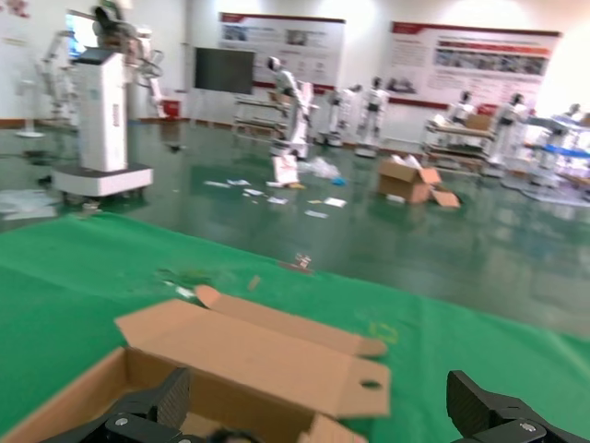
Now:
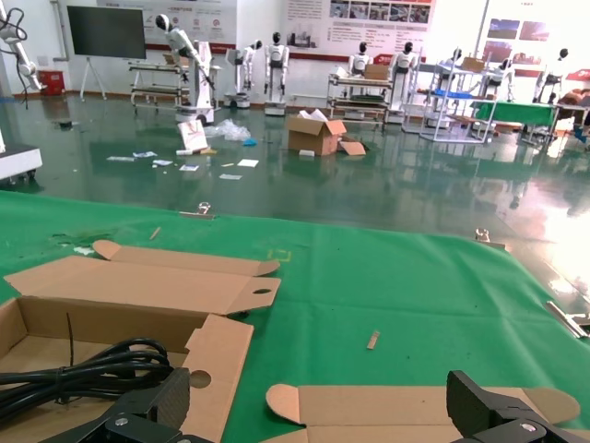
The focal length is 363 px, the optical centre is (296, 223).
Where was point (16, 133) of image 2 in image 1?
[134, 152]
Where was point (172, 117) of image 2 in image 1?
[267, 149]
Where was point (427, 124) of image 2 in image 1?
[531, 180]
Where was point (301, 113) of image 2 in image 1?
[395, 158]
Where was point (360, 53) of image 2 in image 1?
[461, 101]
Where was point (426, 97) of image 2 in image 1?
[532, 152]
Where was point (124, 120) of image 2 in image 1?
[224, 148]
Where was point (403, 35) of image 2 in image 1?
[511, 86]
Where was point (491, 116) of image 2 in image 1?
out of view
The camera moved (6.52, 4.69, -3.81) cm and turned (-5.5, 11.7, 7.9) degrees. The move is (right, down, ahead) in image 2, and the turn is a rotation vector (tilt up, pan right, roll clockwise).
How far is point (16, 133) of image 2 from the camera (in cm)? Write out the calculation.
Match in image 1: (134, 152)
Lens distortion: small
Corrected for the turn = (134, 152) rotated by (5.5, -11.7, -7.9) degrees = (17, 136)
Parallax in y = 136 − 133 = 3 px, too small to triangulate
Depth by eye ≈ 411.0 cm
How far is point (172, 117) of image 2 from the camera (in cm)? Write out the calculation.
Match in image 1: (267, 149)
Lens distortion: small
Corrected for the turn = (267, 149) rotated by (5.5, -11.7, -7.9) degrees = (175, 118)
Parallax in x = 175 − 172 = 3 px, too small to triangulate
Depth by eye ≈ 552.4 cm
